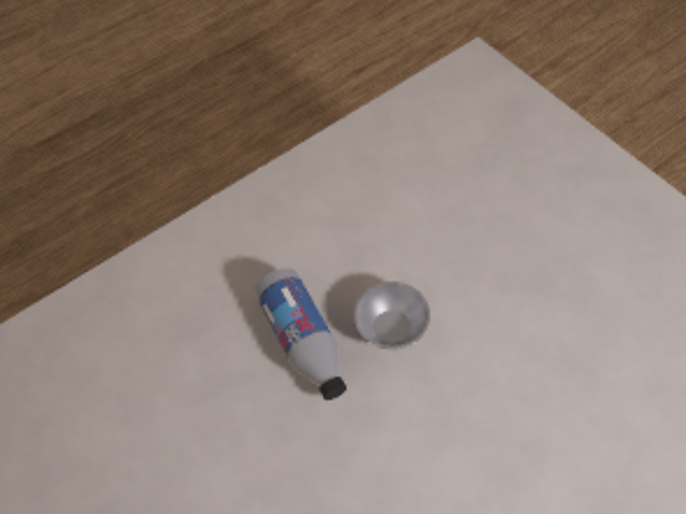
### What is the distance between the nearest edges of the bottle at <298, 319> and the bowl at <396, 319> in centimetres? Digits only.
3.0

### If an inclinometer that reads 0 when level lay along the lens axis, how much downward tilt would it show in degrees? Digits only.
56

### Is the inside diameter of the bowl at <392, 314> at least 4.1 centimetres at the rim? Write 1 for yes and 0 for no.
1

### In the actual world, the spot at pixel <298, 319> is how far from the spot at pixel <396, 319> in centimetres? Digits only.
13.1

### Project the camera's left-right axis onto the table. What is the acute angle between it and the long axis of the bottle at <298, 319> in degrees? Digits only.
63

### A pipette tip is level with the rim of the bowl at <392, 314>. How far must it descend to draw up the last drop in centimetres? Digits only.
3.2

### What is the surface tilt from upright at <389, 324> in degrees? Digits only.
89

